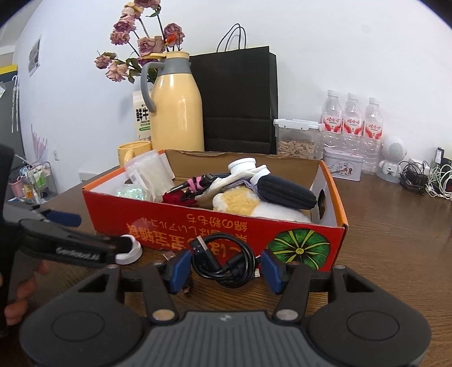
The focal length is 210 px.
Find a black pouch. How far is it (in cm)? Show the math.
Location: (273, 189)
Edge pixels: (256, 183), (316, 203)
Size in the image = √((316 − 256)² + (203 − 183)²) = 63 px
True size ≈ 7.2 cm
Depth = focal length × true size / size in the image = 210 × 7.2 / 63 = 24.0 cm
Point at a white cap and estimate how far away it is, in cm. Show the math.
Location: (245, 163)
Edge pixels: (228, 167), (255, 162)
Size in the image = √((255 − 228)² + (167 − 162)²) = 27 px
True size ≈ 4.1 cm
Depth = focal length × true size / size in the image = 210 × 4.1 / 27 = 31.9 cm
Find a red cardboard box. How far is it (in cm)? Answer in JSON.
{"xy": [160, 226], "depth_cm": 22.0}
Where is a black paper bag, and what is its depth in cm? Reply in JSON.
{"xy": [237, 83], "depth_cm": 49.8}
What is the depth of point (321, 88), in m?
0.51
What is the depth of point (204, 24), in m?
0.53
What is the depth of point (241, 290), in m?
0.19
